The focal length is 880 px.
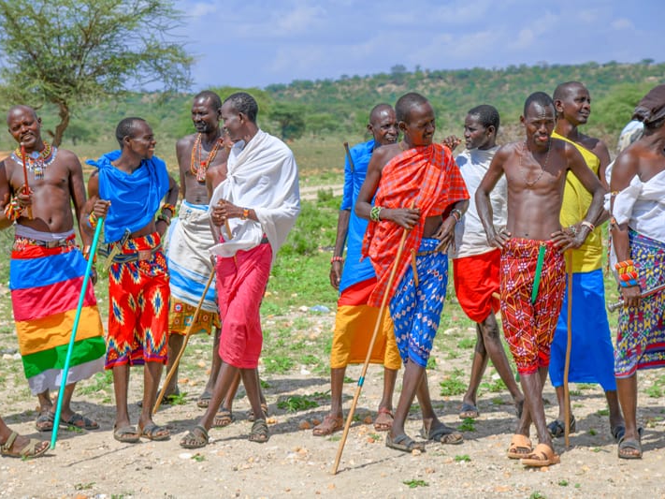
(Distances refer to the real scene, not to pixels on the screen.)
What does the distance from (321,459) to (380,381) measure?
1.99m

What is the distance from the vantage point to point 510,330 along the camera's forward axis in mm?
5492

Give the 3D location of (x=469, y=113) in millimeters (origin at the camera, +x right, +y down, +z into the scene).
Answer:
(1010, -1003, 6535)

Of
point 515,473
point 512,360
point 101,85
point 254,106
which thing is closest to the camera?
point 515,473

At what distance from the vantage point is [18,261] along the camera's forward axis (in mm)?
6223

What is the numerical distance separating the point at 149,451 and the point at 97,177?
1.91 m

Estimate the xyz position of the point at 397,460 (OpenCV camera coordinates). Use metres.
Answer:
(0.40, 1.30, 5.45)

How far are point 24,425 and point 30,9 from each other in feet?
72.3

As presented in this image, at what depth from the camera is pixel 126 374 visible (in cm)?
611

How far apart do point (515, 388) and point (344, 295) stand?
1.38 meters

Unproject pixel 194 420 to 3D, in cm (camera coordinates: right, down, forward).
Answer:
(-102, 126, 650)

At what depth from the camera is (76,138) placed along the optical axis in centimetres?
5719

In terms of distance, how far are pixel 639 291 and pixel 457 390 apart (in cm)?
214

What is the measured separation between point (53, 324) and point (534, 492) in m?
3.50

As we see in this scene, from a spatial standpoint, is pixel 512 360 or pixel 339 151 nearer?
pixel 512 360

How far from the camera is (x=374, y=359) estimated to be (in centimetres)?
637

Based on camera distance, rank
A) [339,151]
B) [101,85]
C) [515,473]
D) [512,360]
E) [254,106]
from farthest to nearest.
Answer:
[339,151] > [101,85] > [512,360] > [254,106] > [515,473]

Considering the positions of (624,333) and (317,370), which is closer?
(624,333)

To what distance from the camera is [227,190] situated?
5.98m

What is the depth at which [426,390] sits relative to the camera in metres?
5.82

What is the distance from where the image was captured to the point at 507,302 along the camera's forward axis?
547 centimetres

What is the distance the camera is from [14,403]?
276 inches

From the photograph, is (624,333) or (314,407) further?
(314,407)
